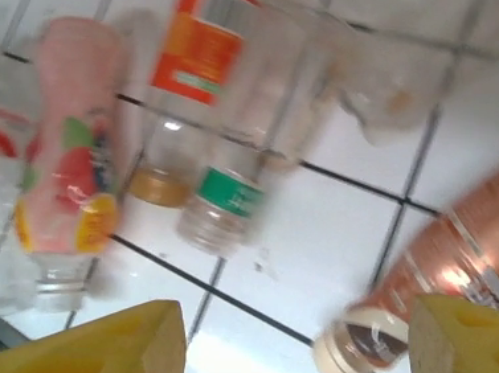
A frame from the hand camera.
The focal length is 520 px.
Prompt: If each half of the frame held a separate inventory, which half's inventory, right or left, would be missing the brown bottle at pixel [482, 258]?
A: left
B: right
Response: A: left

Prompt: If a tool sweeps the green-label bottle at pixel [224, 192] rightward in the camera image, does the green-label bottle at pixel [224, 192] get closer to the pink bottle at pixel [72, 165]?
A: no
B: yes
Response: A: no

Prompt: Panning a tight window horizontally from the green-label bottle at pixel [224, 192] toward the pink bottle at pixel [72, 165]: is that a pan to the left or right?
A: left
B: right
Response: A: left

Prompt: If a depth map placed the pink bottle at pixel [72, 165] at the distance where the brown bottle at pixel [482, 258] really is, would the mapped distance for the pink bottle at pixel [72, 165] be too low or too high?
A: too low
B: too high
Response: A: too low

